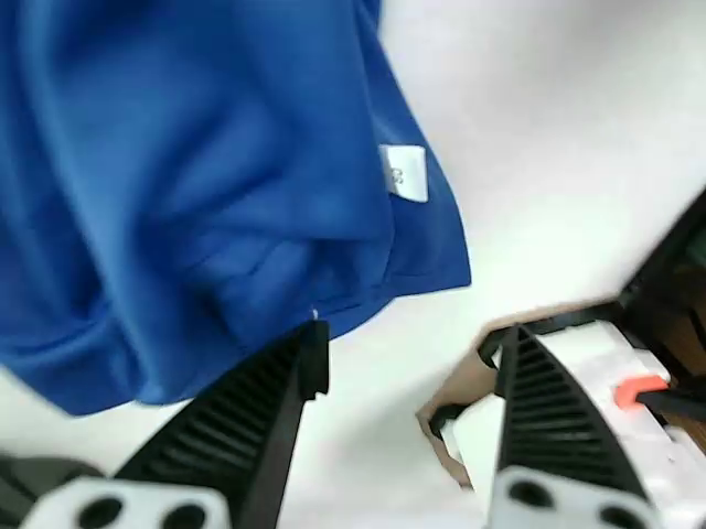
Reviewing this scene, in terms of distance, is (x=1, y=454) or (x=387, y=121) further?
(x=1, y=454)

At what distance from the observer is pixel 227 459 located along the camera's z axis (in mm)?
85

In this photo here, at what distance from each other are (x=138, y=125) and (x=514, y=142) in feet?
0.383

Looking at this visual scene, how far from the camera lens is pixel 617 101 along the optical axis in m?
0.165

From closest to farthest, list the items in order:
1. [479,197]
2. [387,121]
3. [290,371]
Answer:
[290,371] < [387,121] < [479,197]

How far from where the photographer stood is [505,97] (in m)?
0.158

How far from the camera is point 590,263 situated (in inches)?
8.21

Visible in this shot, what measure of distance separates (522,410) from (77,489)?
0.250 ft

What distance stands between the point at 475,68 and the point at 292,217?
7.1 cm

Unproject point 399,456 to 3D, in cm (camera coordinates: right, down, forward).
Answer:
(2.6, 10.6, 27.4)

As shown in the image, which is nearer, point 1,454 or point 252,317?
point 252,317

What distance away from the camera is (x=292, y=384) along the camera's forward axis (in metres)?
0.109

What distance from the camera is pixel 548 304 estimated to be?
22.0 centimetres

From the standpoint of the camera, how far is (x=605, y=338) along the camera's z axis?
0.223 meters

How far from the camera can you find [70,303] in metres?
0.159

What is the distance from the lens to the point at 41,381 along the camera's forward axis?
0.167m

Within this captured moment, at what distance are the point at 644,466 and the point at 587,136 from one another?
0.490ft

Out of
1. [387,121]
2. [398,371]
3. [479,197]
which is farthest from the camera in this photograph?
[398,371]

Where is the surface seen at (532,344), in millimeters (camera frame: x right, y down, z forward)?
(42, 19, 117)

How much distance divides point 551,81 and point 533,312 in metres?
0.103

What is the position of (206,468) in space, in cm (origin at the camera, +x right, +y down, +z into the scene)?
(-2.4, 3.4, 8.2)

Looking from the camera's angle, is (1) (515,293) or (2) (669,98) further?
(1) (515,293)

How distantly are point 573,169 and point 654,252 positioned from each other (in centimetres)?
6.4
